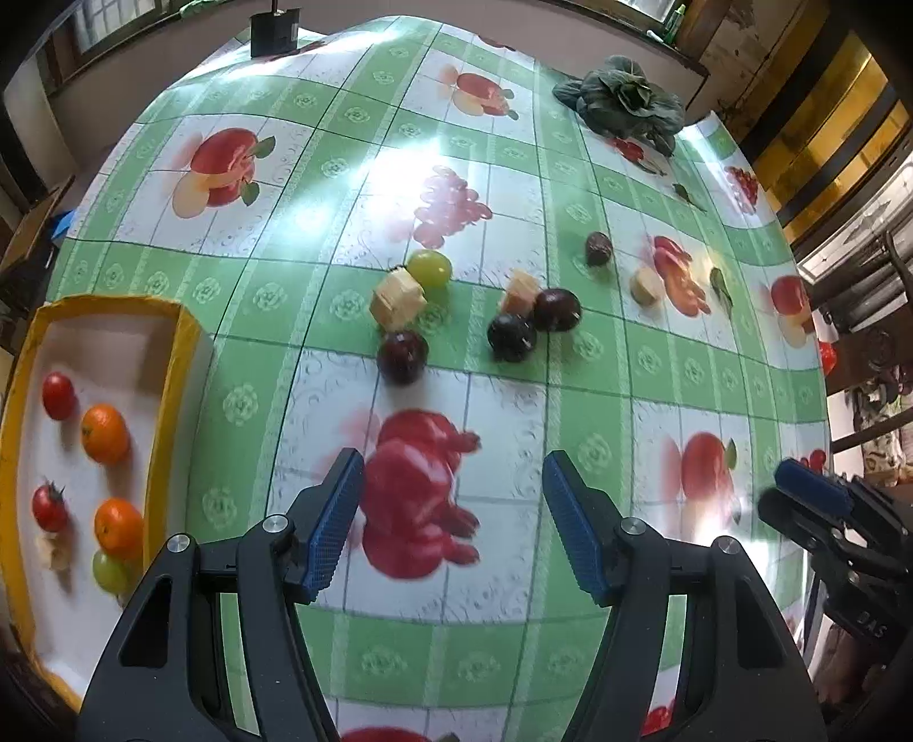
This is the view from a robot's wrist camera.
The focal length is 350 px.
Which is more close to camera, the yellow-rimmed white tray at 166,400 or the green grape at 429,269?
The yellow-rimmed white tray
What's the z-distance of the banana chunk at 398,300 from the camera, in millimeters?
Around 173 mm
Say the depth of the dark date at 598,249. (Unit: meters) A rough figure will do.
Around 0.23 m
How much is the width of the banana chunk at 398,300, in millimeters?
Around 29 mm
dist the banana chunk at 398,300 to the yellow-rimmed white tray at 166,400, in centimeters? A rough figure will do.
Around 13 cm
